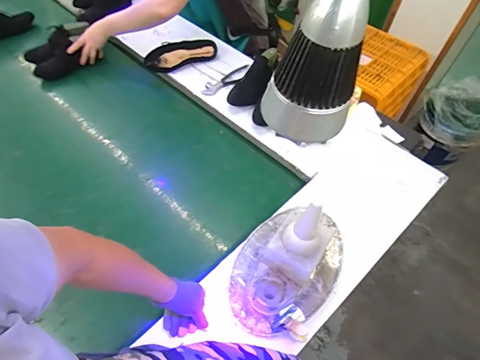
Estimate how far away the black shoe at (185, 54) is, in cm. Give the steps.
Edge pixels: (144, 64), (216, 44)
Real span across the view: about 25.1 cm
Span in the image = sqrt((216 - 144)^2 + (64 - 44)^2) = 75 px
Focal length: about 340 px
Depth = focal length * real span / span in the image = 340 * 25.1 / 75 = 113.8 cm
